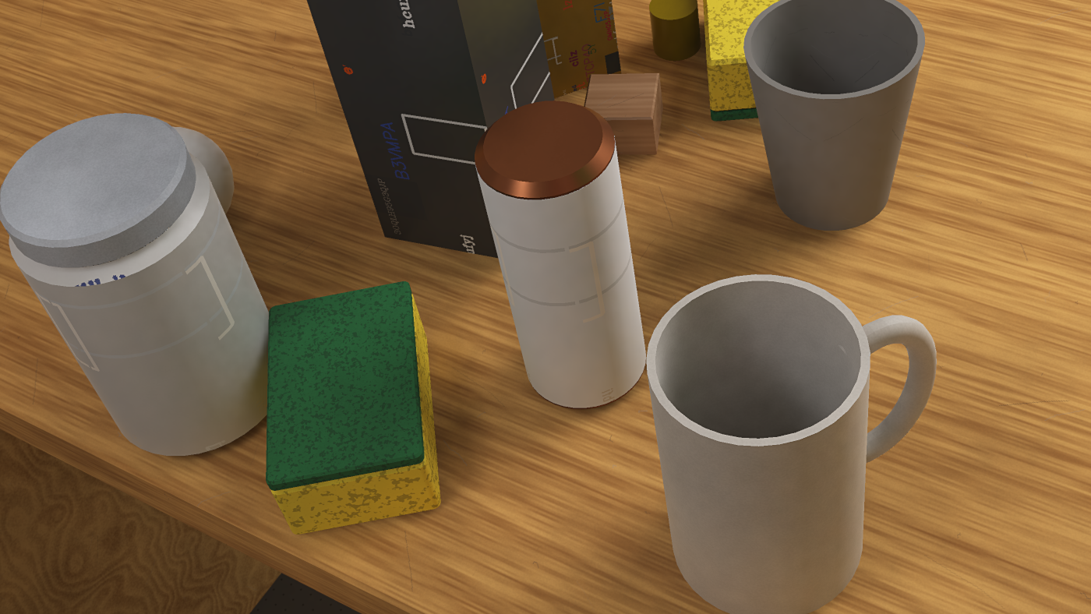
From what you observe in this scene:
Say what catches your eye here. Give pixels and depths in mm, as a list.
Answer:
- jar (142,280): 533 mm
- sponge (350,409): 570 mm

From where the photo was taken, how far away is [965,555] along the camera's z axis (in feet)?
1.736

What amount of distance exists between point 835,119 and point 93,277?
0.306 m

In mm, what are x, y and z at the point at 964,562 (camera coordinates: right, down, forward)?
(158, 96, 527)

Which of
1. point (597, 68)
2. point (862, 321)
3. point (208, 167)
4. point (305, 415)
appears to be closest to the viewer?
point (305, 415)

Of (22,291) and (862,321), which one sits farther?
(22,291)

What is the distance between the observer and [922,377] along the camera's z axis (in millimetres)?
512

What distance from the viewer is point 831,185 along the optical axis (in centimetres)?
62.3

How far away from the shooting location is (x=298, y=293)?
674mm

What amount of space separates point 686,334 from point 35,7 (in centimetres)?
56.7

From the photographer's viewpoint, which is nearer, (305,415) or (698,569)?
(698,569)

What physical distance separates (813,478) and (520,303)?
0.151 m

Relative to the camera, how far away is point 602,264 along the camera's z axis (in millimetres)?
538

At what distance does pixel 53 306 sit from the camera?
54.6 cm

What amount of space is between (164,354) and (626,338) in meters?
0.188

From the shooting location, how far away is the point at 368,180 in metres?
0.661

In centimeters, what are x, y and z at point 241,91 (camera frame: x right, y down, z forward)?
(-17.1, -12.2, 78.7)

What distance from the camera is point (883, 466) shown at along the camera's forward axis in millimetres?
561
